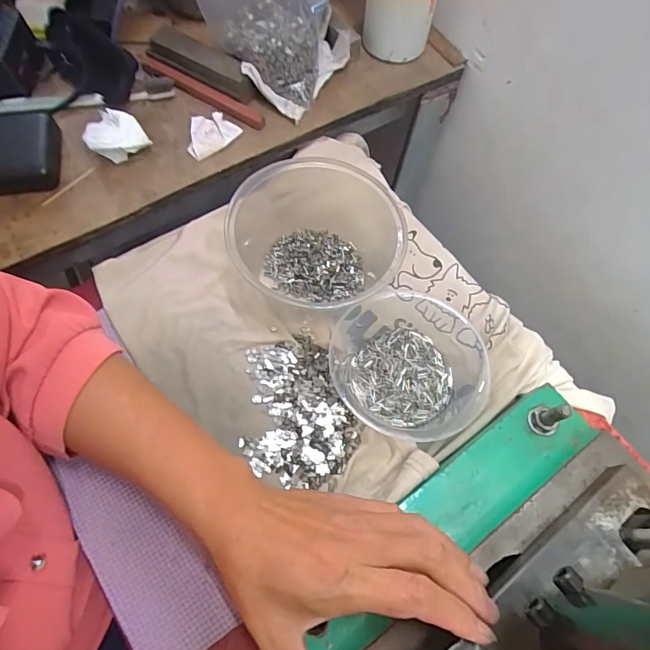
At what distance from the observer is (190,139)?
17.14 inches

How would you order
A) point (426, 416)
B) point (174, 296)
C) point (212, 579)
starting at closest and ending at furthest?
1. point (212, 579)
2. point (426, 416)
3. point (174, 296)

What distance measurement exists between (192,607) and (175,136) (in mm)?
405

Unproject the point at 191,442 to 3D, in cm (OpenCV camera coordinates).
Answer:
(-8.2, 7.3, 27.8)

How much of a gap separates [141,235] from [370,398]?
281mm

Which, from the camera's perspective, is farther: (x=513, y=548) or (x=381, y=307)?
(x=381, y=307)

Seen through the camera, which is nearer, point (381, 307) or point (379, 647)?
point (379, 647)

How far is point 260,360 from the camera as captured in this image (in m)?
0.383

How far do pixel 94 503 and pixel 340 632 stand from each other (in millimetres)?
200

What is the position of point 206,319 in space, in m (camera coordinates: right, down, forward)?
(-0.105, -0.005, 0.399)

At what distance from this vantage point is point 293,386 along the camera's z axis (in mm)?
374

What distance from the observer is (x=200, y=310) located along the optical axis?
0.400 m

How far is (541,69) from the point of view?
45.6 cm

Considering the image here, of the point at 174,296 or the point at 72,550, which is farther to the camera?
the point at 174,296

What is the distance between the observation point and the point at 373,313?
420 mm

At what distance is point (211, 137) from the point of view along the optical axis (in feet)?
1.444

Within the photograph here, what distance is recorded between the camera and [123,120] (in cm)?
42.3

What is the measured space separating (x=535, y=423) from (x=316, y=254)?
0.771ft

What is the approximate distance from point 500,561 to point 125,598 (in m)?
0.257

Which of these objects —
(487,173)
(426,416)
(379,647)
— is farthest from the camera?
(487,173)

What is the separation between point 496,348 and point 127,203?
1.162 ft

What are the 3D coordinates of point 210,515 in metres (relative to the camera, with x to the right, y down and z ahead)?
(-0.063, 0.105, 0.248)

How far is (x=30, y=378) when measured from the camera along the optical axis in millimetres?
271
